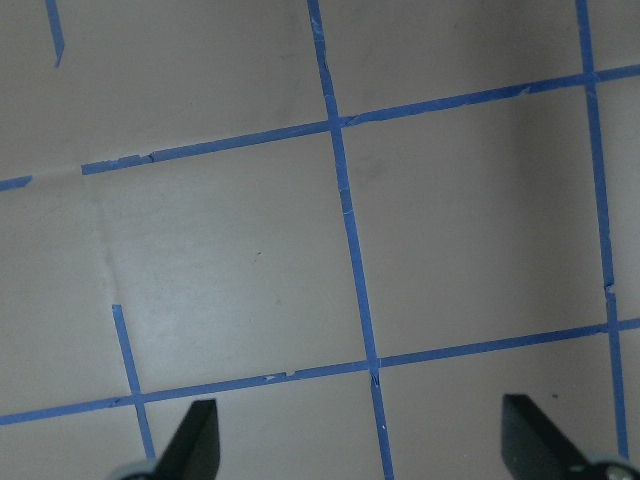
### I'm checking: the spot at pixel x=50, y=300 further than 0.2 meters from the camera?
Yes.

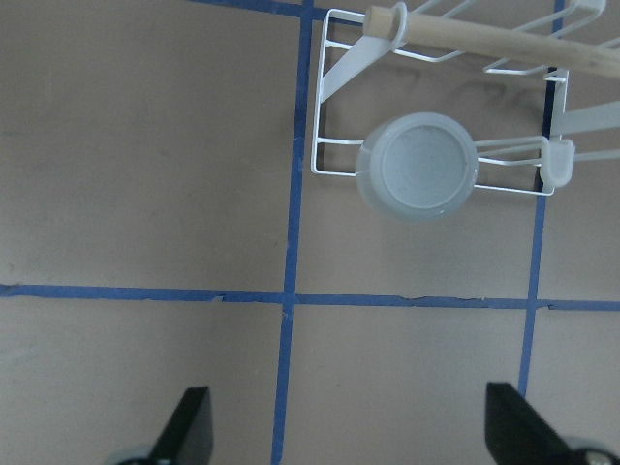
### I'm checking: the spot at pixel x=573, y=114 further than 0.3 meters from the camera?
Yes.

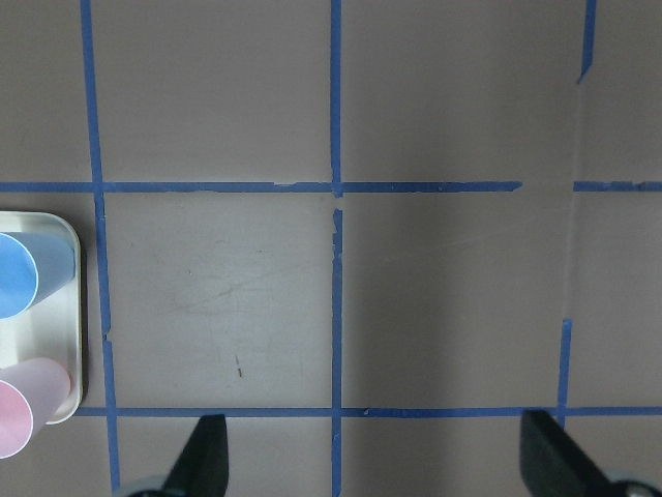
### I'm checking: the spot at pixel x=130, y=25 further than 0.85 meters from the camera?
No.

